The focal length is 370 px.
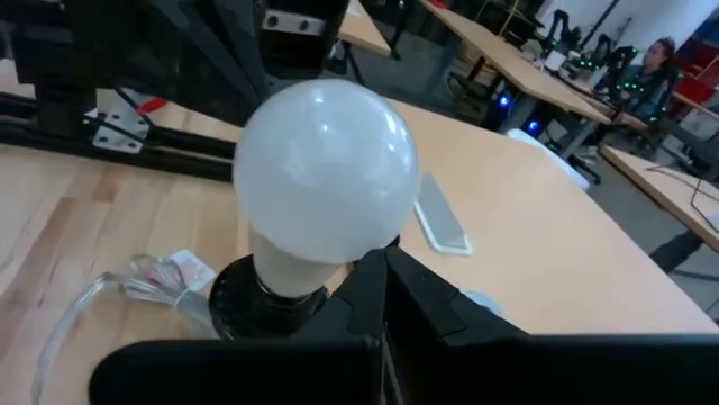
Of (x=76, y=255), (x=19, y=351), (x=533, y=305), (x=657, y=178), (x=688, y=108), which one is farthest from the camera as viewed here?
(x=688, y=108)

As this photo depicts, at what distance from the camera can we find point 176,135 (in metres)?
0.50

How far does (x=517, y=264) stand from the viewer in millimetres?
641

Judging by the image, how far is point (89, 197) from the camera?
40.0 centimetres

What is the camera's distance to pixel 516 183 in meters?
0.93

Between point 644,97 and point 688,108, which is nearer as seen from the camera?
point 644,97

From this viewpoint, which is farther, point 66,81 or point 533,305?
point 533,305

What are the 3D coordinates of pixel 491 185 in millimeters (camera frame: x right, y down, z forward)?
(317, -37, 859)

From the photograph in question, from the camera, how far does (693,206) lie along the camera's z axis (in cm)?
128.2

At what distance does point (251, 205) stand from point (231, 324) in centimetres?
6.5

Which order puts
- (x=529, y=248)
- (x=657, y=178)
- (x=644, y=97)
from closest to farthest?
(x=529, y=248) < (x=657, y=178) < (x=644, y=97)

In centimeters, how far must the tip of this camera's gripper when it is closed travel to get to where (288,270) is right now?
3.9

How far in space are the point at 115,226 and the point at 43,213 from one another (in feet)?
0.21

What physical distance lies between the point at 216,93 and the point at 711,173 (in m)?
4.68

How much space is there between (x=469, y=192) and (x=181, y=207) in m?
0.57

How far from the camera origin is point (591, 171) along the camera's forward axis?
3570 millimetres

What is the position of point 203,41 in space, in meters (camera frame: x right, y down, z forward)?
(-0.057, -0.059, 0.135)

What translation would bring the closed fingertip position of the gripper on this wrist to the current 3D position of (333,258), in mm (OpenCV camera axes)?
(-18, -1, 3)

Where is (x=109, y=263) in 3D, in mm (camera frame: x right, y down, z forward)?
(-242, 62, 353)

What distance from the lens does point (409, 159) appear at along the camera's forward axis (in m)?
0.11

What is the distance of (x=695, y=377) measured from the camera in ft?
0.12

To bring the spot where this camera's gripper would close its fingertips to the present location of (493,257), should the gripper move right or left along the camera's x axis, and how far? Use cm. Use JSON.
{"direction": "right", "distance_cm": 22.6}

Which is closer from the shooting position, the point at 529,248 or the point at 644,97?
the point at 529,248

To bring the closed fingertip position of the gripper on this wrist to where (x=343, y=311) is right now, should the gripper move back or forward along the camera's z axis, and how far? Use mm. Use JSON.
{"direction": "back", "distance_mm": 43}

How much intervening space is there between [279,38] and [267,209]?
13.5 cm

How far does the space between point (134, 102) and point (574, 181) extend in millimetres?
1187

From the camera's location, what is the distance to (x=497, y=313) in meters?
0.52
